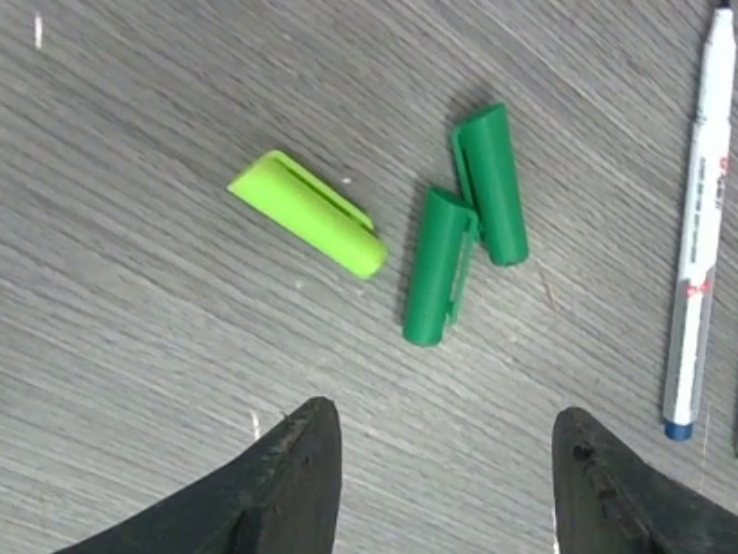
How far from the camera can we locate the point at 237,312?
8.34 inches

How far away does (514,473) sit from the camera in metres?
0.243

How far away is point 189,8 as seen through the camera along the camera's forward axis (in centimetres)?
18.7

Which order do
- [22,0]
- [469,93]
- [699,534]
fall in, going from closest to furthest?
1. [699,534]
2. [22,0]
3. [469,93]

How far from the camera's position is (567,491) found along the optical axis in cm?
11.6

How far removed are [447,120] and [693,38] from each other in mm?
71

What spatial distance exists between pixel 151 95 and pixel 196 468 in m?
0.102

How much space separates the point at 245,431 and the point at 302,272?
0.163 feet

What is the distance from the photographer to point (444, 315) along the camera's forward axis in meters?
0.211

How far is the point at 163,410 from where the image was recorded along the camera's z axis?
21.8 cm

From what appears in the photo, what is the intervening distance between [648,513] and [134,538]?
0.189 ft

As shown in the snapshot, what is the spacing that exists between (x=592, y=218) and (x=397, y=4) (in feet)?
0.258

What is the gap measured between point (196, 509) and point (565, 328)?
156 millimetres

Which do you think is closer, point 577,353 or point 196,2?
point 196,2

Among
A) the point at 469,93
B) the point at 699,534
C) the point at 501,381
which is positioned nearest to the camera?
the point at 699,534

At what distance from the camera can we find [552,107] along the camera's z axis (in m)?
0.206

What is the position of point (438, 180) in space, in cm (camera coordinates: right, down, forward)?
(1.9, -2.5, 20.8)

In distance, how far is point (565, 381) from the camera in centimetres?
23.4

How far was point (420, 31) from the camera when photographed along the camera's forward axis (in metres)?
0.195

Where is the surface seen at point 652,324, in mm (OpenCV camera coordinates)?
(88, 15, 233)

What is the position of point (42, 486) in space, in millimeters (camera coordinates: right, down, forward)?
(-88, 57, 219)

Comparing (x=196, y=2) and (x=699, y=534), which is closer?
(x=699, y=534)

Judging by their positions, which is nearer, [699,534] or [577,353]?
[699,534]
